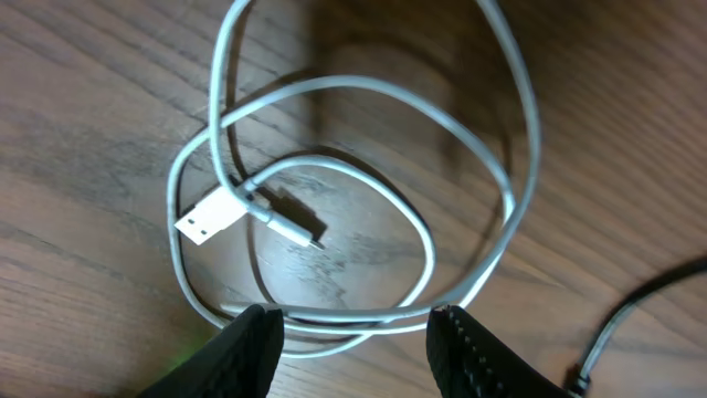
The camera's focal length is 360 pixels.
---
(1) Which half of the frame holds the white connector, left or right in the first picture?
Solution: left
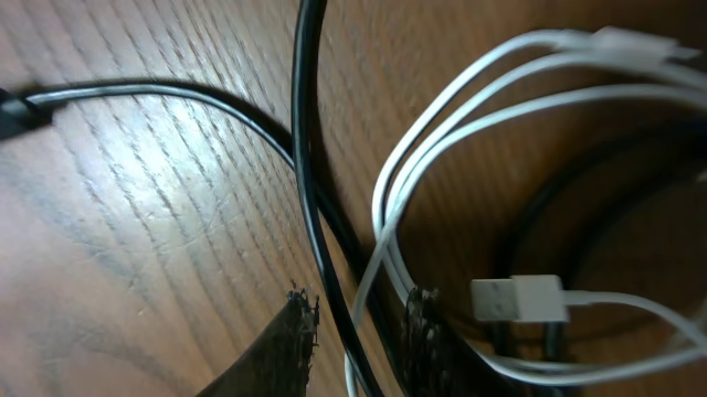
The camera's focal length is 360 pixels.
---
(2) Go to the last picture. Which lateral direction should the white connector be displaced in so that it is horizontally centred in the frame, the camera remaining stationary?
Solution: left
